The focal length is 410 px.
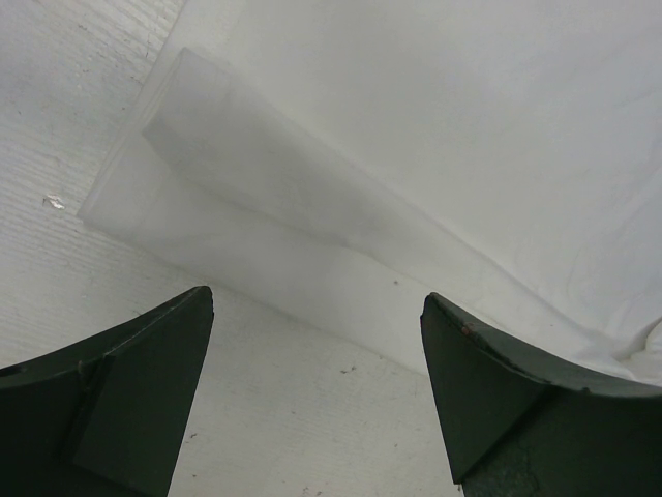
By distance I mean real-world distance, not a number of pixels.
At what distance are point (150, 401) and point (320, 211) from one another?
134 millimetres

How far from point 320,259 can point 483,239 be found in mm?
105

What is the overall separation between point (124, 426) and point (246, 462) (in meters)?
0.20

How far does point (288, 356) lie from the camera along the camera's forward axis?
0.24m

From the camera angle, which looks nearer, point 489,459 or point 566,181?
point 489,459

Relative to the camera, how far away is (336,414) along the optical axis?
26.7 cm

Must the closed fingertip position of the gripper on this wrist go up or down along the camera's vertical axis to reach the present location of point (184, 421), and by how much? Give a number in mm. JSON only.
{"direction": "down", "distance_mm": 35}

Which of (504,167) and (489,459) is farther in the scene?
(504,167)

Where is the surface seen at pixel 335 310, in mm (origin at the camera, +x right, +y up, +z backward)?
(4, -33, -238)

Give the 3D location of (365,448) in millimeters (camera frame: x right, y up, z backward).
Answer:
(26, -138, -285)

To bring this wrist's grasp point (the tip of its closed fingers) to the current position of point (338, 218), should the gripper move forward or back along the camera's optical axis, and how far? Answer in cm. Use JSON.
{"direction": "forward", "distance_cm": 7.0}

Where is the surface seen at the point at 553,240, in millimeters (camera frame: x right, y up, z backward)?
(150, 8, -270)

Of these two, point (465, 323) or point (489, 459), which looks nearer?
point (489, 459)

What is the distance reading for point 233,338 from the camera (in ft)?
0.74

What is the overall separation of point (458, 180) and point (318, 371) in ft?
0.46

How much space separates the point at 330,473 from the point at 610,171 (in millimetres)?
279

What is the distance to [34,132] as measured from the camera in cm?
16.8

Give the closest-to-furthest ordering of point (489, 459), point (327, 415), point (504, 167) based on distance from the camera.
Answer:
point (489, 459)
point (504, 167)
point (327, 415)

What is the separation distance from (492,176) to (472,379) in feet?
0.57

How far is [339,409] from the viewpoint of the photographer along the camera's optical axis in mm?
266

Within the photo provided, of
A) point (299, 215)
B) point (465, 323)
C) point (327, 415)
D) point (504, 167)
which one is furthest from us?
point (327, 415)

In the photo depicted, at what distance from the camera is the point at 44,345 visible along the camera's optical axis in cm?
19.8

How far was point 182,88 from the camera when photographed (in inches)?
7.00

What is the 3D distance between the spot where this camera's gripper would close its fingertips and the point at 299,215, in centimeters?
7.3

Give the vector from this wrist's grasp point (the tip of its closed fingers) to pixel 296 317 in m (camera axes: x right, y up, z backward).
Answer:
(-0.014, -0.019, -0.083)

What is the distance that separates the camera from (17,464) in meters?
0.06

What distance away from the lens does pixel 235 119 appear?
0.617ft
